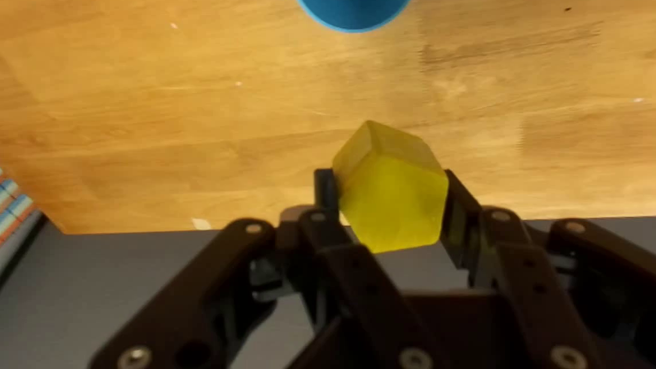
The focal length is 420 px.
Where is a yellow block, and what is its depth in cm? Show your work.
Location: (395, 203)
Opposite edges: (338, 193), (446, 175)
Apparent span = √((446 − 338)² + (193 − 175)²) = 109 px
Real span ≈ 3.8 cm
Depth = focal length × real span ÷ apparent span = 420 × 3.8 ÷ 109 = 14.6 cm
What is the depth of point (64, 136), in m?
0.548
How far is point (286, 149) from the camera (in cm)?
48.2
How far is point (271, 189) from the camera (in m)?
0.534
